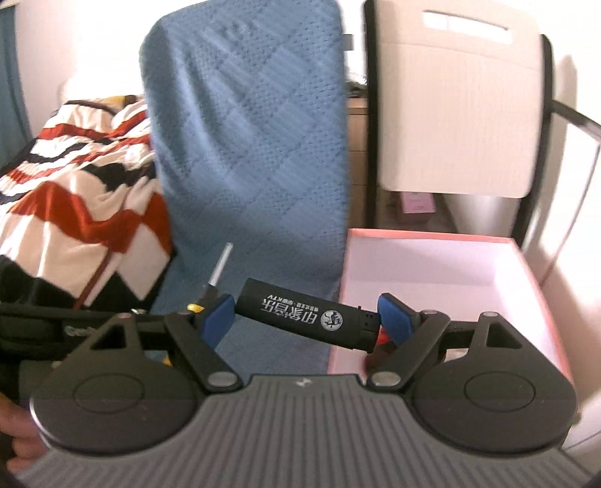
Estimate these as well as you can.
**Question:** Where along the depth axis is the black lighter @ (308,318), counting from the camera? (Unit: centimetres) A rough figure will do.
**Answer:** ~12 cm

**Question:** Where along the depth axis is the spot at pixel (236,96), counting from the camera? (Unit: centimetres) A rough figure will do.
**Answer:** ~36 cm

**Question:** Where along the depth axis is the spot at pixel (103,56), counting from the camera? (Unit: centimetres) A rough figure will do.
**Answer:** ~106 cm

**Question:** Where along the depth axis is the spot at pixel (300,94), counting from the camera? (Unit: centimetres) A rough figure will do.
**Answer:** ~34 cm

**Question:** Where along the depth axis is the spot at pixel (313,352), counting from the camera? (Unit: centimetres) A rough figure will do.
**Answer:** ~43 cm

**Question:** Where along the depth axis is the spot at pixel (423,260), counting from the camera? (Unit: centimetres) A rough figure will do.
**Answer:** ~43 cm

